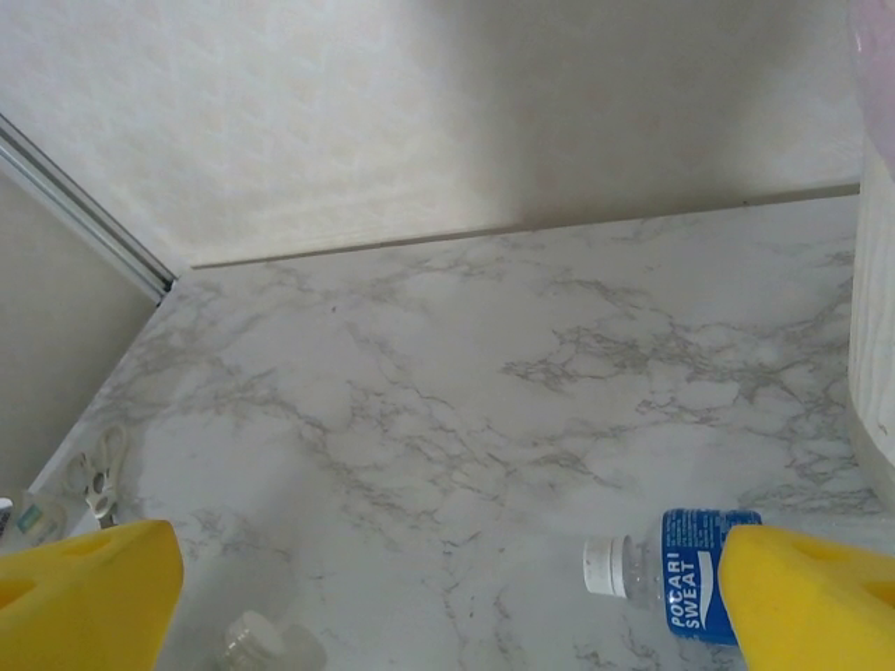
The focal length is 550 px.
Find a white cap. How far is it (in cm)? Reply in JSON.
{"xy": [604, 551], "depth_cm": 29.4}
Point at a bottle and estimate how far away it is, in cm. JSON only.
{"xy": [666, 573], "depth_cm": 26.5}
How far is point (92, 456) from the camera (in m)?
0.609
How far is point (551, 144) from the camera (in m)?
0.480
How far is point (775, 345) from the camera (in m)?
0.376
